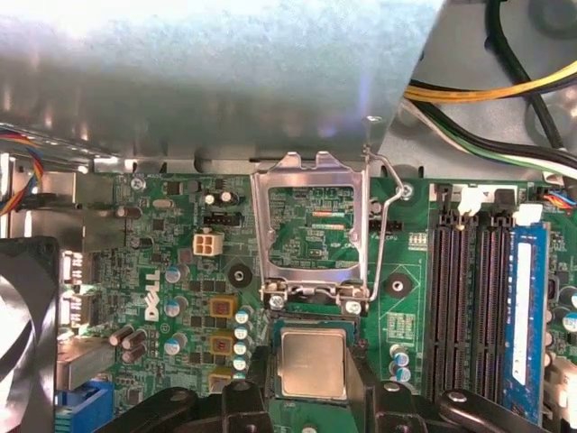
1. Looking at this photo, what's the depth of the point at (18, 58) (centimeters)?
Looks like 7 cm.
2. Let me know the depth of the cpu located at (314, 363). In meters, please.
I'd estimate 0.16 m.
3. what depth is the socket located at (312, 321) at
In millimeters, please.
Approximately 165 mm.
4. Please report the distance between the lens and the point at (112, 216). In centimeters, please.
18 cm from the camera.
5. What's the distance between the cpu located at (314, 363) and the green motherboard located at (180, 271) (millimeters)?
Roughly 77 mm.
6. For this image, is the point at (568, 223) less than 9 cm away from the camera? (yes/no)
No
